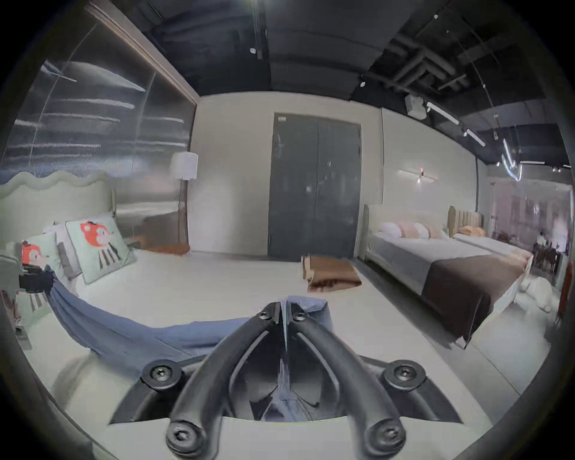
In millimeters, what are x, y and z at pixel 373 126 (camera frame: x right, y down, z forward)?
(1503, -1823, 2381)

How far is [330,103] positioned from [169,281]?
10.366 feet

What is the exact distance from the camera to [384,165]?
8.223 ft

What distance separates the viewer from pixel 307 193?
2.572 m

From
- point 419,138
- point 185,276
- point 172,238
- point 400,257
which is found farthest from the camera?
point 419,138

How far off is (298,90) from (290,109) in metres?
0.414

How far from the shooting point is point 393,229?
2.168m

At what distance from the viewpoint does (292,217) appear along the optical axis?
2.633 meters

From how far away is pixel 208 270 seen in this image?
861 mm

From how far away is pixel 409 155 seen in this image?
8.076ft

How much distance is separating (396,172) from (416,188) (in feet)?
1.794

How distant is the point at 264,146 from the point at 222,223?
137.7 cm

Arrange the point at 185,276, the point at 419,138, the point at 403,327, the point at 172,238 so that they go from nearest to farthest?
1. the point at 403,327
2. the point at 185,276
3. the point at 172,238
4. the point at 419,138

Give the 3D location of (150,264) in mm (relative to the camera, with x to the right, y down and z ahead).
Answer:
(-846, 208, 822)

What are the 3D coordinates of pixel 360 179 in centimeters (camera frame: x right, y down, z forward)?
(118.9, -83.6, 255.2)

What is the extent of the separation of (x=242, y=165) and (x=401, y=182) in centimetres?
275.4

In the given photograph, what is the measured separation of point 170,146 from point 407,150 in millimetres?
3955

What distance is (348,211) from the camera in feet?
8.692

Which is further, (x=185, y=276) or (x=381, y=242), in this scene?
(x=381, y=242)

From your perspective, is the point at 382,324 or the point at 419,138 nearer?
the point at 382,324

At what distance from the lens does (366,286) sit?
772 millimetres

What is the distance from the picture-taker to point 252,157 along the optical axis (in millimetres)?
2426
